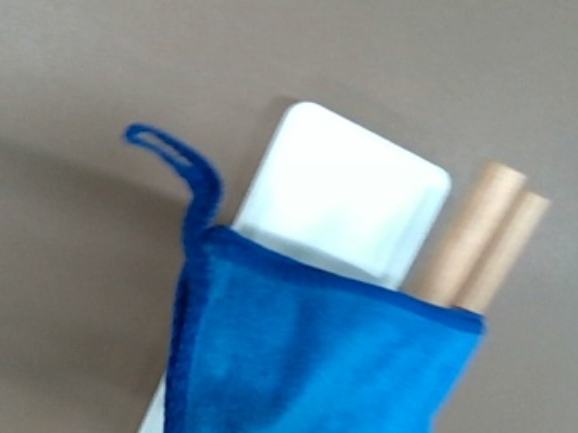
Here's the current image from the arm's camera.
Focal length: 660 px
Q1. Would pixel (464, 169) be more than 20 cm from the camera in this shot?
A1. yes

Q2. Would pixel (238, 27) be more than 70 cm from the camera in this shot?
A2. no

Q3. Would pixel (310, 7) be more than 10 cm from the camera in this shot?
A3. yes

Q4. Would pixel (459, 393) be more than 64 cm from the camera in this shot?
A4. no

